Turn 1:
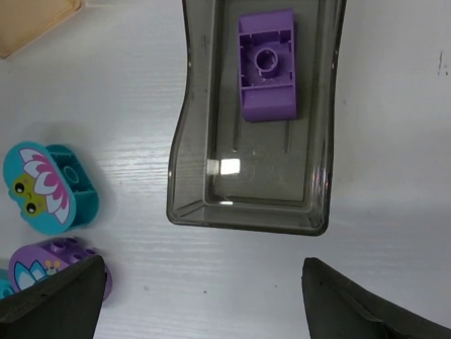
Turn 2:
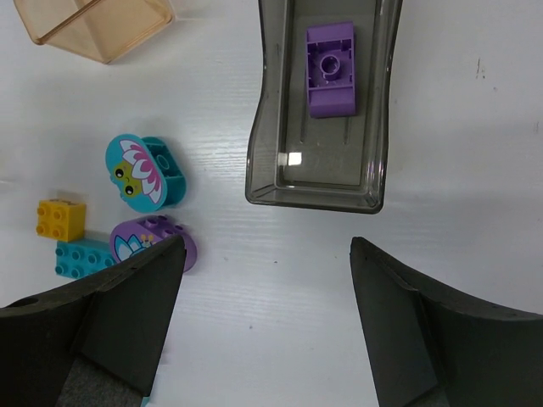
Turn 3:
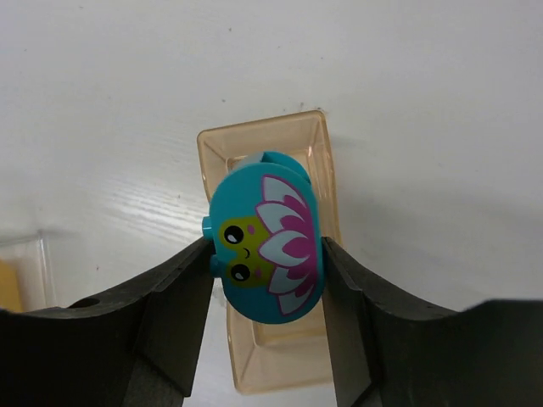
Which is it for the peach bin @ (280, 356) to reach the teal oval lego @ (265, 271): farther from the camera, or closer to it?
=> closer
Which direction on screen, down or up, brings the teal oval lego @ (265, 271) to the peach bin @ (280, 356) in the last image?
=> down
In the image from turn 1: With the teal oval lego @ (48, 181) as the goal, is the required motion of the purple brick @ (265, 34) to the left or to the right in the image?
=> left
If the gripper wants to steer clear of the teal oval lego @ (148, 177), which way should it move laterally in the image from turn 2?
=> right
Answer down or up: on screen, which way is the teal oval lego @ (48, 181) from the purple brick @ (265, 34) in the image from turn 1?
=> down
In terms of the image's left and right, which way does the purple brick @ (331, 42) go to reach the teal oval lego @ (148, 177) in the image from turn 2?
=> left
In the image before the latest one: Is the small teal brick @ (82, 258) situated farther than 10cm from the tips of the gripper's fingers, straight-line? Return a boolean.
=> True
